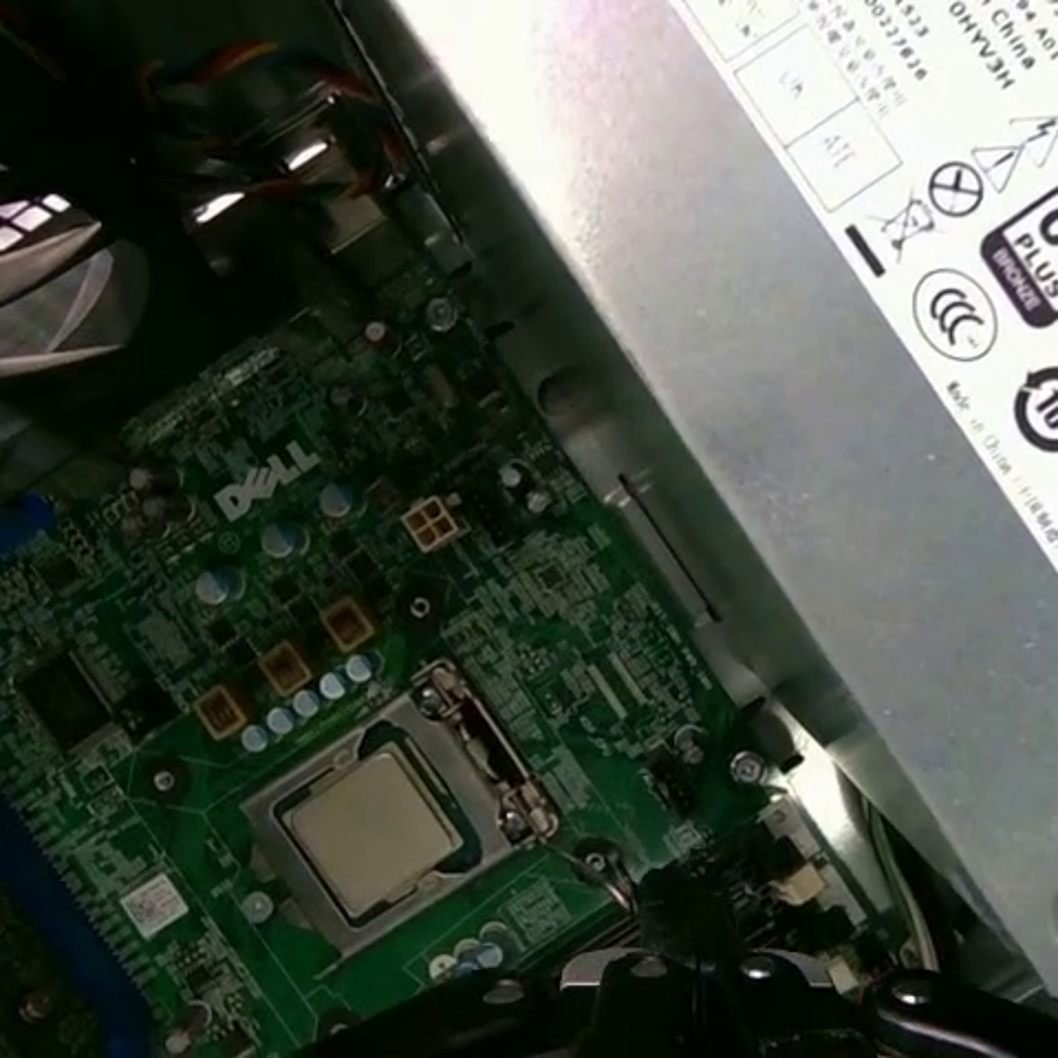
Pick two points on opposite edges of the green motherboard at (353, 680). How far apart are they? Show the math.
True span ~ 16.1 cm
Endpoints: (61, 875), (608, 511)
Span in the image = sqrt((608 - 61)**2 + (875 - 511)**2) = 657 px
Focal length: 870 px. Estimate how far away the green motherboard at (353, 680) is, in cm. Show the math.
Depth = focal length * true span / span in the image = 870 * 16.1 / 657 = 21.3 cm
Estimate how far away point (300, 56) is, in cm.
13.0
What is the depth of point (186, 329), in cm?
14.8
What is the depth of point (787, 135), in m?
0.070
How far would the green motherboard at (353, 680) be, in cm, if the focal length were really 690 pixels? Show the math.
Depth = focal length * true span / span in the image = 690 * 16.1 / 657 = 16.9 cm
